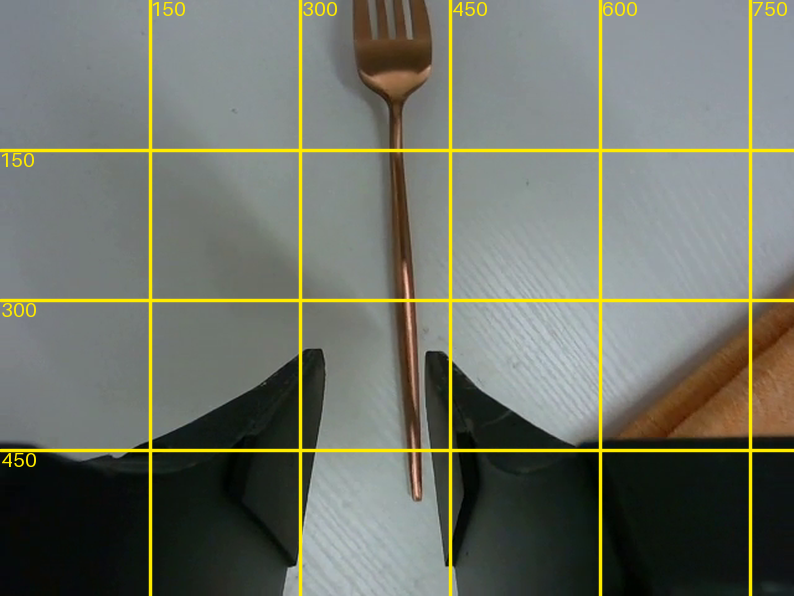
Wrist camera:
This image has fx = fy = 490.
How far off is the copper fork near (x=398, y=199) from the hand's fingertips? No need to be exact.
around 7 cm
